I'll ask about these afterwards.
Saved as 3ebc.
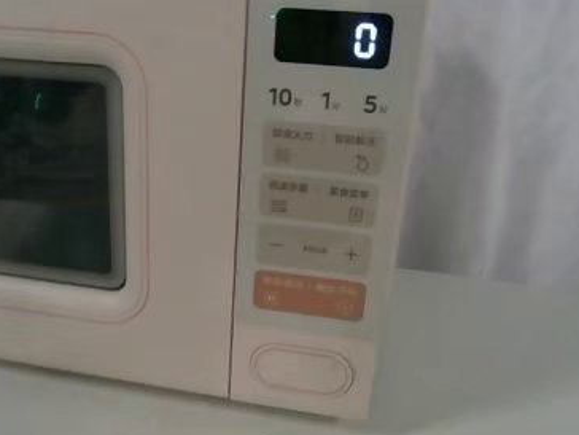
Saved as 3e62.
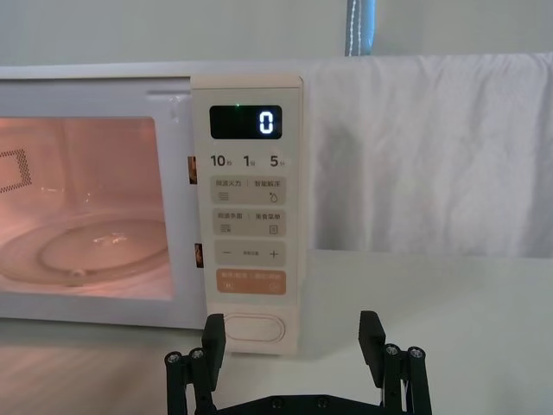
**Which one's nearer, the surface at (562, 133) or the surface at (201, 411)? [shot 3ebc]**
The surface at (201, 411)

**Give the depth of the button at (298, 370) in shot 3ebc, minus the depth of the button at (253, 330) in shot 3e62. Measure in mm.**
47 mm

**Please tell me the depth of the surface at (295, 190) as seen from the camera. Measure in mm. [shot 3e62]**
Approx. 261 mm

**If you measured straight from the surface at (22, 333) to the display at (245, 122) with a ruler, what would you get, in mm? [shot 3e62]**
Approx. 327 mm

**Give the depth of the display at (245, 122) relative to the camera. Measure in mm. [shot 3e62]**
Approx. 247 mm

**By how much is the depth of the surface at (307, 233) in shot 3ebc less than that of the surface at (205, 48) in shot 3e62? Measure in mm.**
448 mm

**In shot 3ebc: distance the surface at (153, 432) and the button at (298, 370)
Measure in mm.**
Approx. 90 mm

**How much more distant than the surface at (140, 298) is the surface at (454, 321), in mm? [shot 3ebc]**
Approx. 158 mm

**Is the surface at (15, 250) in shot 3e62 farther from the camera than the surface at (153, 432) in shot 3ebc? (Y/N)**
Y

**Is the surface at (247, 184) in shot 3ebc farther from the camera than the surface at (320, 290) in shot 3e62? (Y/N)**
N

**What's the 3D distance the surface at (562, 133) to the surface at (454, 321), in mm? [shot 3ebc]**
Approx. 245 mm

